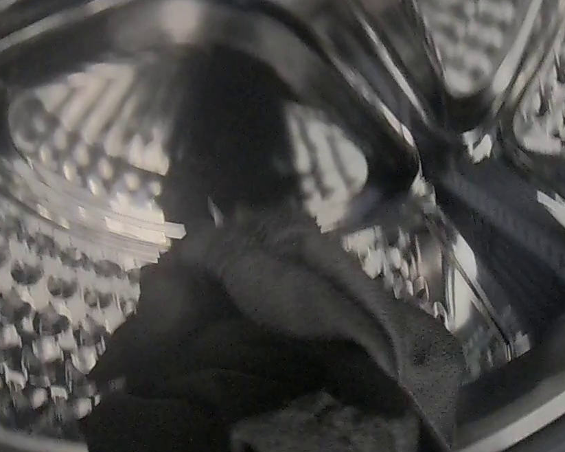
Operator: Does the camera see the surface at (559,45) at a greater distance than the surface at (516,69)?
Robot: no
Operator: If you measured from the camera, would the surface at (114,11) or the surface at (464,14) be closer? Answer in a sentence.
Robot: Weighing the surface at (114,11) against the surface at (464,14) for camera distance, the nearer is the surface at (114,11).
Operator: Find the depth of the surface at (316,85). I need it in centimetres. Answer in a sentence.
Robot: From the viewpoint of this photo, the surface at (316,85) is 22.8 centimeters away.
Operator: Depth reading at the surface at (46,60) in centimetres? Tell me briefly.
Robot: The surface at (46,60) is at a depth of 20.1 centimeters.
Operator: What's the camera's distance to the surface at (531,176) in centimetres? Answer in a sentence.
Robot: The surface at (531,176) has a depth from the camera of 22.7 centimeters.
